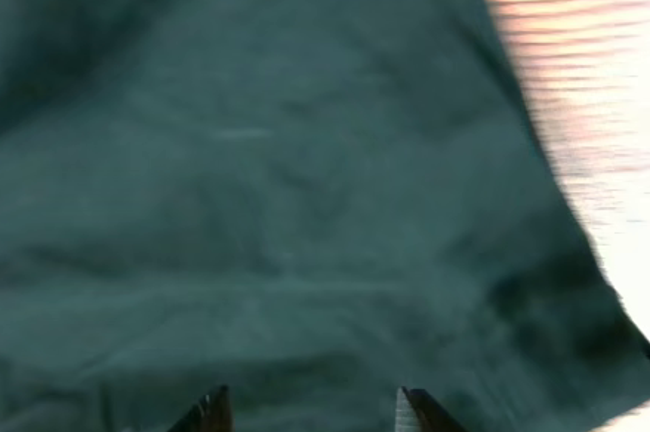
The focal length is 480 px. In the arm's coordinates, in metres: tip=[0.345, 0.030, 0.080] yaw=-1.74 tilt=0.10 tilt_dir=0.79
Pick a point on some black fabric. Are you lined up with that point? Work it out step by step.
Black fabric: at (206, 190)
Where the gripper would land: (348, 240)
Error right in the image ~ -0.053 m
Error up in the image ~ 0.017 m
Image right, in the arm's axes = (cos(yaw), sin(yaw)) = (cos(-1.74), sin(-1.74)) = (-0.168, -0.986)
Image up, in the arm's axes = (-sin(yaw), cos(yaw)) = (0.986, -0.168)
Move = error right * image right + error up * image up = -0.053 * (-0.168, -0.986) + 0.017 * (0.986, -0.168) = (0.026, 0.049) m
Goal = tip + move = (0.345, 0.030) + (0.026, 0.049) = (0.371, 0.079) m
Length of the move = sqrt(0.026**2 + 0.049**2) = 0.055 m
Lined up (within 0.02 m)? 0.055 >= 0.02, so no
